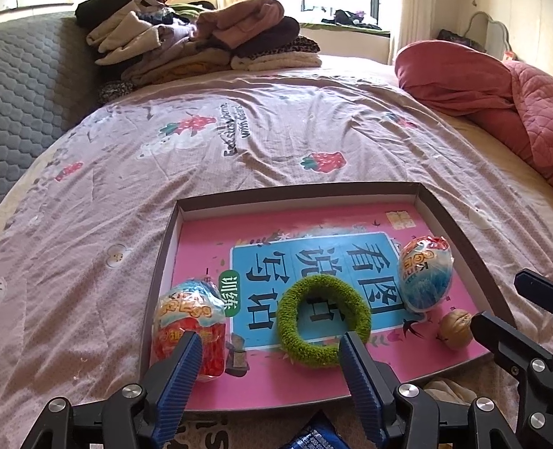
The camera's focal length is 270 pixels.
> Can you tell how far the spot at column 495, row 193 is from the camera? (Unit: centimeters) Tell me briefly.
Roughly 35.9 centimetres from the viewpoint.
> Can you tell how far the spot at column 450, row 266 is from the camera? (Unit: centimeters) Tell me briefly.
Roughly 18.5 centimetres from the viewpoint.
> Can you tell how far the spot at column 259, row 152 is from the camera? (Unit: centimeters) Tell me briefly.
Roughly 41.8 centimetres from the viewpoint.
